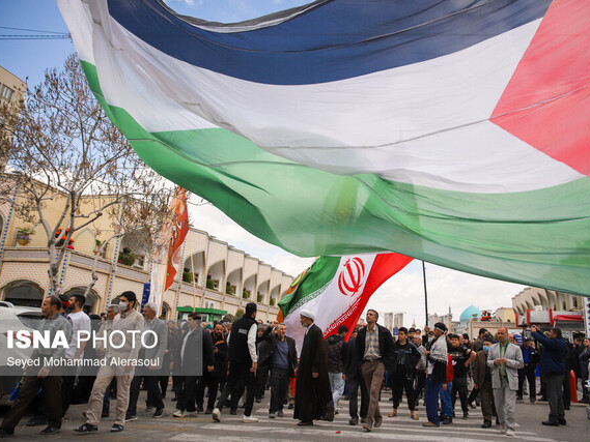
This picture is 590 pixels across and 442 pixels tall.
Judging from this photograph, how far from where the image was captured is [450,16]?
3.10 meters

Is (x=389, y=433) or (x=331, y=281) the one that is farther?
(x=331, y=281)

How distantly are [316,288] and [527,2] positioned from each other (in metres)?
10.5

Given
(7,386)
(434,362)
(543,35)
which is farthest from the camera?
(434,362)

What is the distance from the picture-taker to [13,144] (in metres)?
17.6

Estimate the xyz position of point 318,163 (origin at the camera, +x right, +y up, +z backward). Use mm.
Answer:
(162, 392, -3228)

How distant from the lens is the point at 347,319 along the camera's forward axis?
12.4 metres

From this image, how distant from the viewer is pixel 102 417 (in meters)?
8.61

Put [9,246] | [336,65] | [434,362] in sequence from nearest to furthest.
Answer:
1. [336,65]
2. [434,362]
3. [9,246]

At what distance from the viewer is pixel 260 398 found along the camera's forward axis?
507 inches

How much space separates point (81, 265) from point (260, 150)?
2897 cm

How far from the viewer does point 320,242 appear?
12.0 ft

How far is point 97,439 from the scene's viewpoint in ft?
21.0

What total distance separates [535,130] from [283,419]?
8.11 metres

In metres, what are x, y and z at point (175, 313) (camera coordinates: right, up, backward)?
(-10.05, -7.78, -40.51)

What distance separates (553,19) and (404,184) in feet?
4.33

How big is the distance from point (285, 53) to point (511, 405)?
8.38m

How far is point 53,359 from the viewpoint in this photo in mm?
6582

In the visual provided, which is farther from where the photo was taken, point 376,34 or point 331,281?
point 331,281

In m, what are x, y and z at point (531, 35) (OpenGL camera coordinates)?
(1.45, 1.14, -2.92)

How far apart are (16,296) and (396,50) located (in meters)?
31.6

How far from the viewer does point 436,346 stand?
10.2 m

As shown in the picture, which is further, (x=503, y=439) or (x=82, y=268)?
(x=82, y=268)
